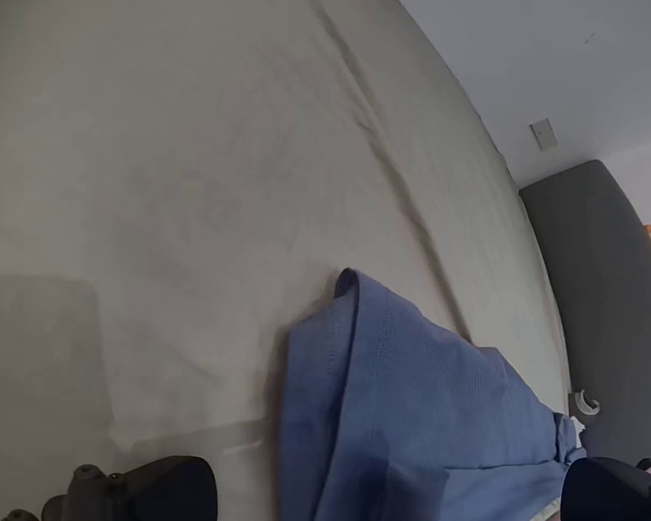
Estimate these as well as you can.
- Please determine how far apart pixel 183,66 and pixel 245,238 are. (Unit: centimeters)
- It comes to 9.5 centimeters.
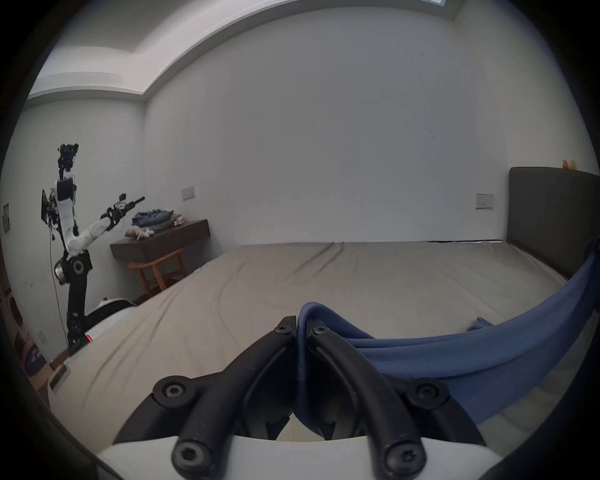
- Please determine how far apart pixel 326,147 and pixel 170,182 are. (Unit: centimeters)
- It comes to 137.3 centimeters.
